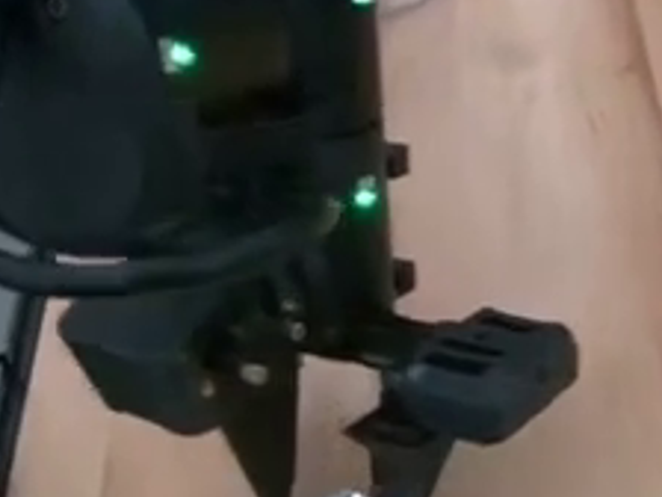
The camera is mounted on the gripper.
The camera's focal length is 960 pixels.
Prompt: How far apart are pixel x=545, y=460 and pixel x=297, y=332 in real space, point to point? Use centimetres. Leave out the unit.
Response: 11.3

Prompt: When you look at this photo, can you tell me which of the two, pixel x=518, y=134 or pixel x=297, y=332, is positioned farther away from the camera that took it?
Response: pixel x=518, y=134

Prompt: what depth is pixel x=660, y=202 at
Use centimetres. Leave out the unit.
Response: 39.6

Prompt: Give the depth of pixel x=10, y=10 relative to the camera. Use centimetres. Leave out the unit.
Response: 23.0

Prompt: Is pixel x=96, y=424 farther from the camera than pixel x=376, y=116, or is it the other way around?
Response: pixel x=96, y=424

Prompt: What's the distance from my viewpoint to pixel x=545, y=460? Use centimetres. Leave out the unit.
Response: 35.1

